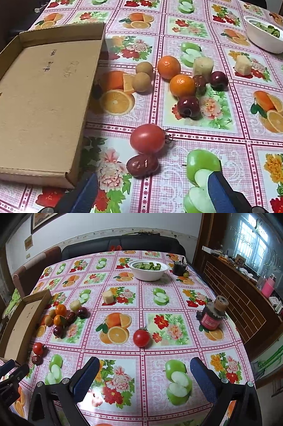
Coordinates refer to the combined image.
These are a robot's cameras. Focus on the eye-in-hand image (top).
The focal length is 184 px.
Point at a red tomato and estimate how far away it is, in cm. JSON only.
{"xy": [147, 138], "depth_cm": 17.7}
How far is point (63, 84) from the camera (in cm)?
24.6
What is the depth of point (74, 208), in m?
0.076
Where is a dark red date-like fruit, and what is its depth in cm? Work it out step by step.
Pixel: (142, 165)
Endpoints: (127, 169), (158, 161)
Apparent size = √((158 − 127)² + (169 − 161)²) = 32 px
Physical size ≈ 3.2 cm
Distance = focal length × physical size ÷ apparent size = 184 × 3.2 ÷ 32 = 18.4 cm
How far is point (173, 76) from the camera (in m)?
0.259
